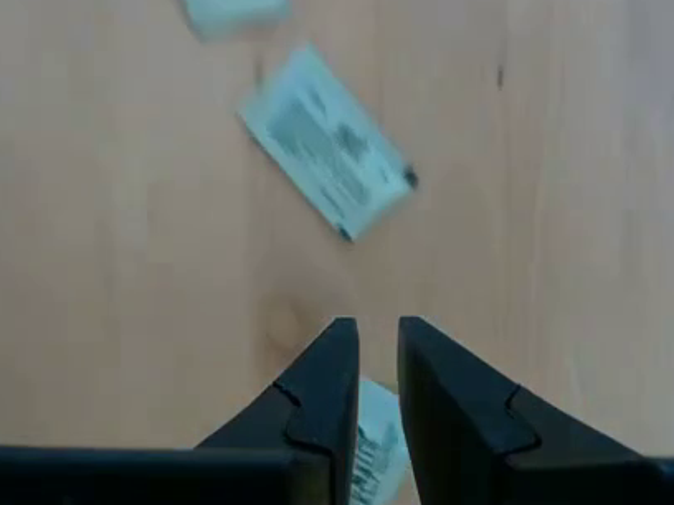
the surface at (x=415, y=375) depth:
8.9 centimeters
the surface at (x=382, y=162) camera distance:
19.1 centimeters
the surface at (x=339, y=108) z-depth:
18.7 centimeters
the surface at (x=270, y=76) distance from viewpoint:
18.3 centimeters
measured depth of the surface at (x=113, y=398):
18.1 centimeters
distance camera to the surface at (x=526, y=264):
20.3 centimeters
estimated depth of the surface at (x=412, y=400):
9.1 centimeters
